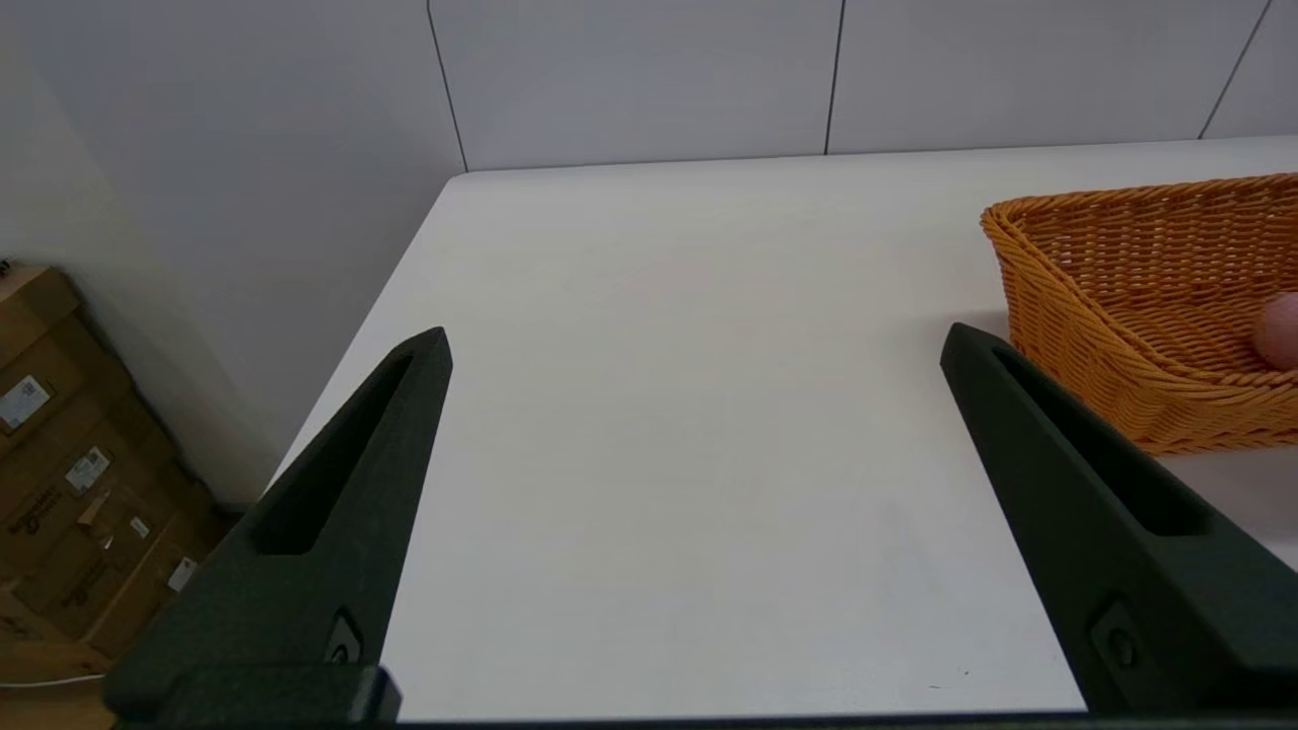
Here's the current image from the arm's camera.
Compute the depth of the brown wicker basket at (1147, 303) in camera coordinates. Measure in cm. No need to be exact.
46
